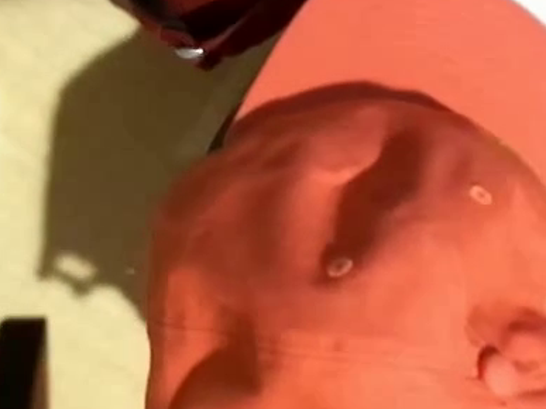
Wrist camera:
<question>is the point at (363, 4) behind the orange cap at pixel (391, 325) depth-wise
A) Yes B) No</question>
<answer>A</answer>
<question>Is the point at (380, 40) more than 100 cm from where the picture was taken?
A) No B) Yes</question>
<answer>A</answer>
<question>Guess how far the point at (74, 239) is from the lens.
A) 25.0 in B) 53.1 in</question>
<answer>A</answer>
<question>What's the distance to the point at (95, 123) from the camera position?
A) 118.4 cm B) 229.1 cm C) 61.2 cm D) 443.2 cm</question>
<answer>C</answer>
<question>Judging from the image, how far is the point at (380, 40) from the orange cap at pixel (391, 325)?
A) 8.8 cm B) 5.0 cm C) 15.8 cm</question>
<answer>C</answer>
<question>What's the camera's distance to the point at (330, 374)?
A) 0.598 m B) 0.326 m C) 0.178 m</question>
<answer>B</answer>
